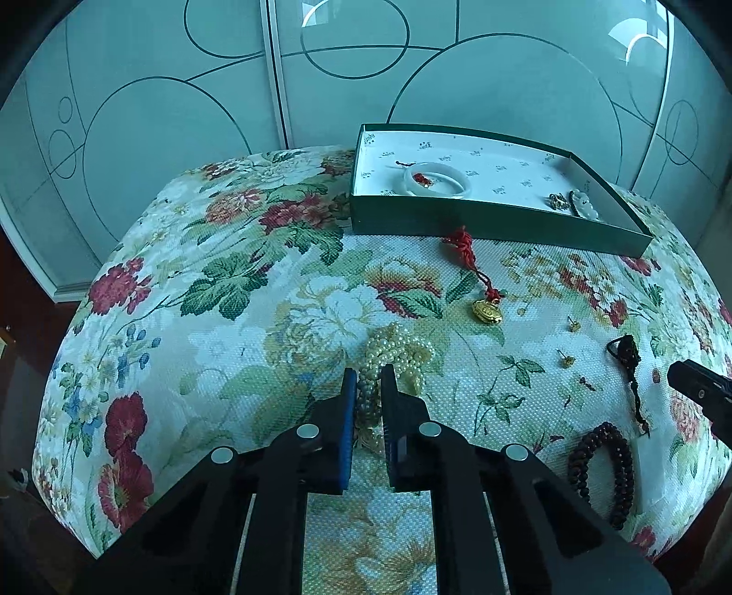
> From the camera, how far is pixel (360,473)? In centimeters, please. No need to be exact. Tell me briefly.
Pixel (360,473) sits 12 cm from the camera.
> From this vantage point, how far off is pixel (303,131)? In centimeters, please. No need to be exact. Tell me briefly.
The range from the camera to pixel (303,131) is 38 cm.
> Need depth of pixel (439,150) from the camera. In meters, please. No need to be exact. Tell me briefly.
The estimated depth of pixel (439,150) from the camera is 0.34 m.
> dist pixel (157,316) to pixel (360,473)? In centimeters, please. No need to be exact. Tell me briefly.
The Euclidean distance from pixel (157,316) to pixel (360,473) measures 19 cm.
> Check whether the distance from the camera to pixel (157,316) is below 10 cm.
nope
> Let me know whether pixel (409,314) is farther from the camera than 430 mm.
nope
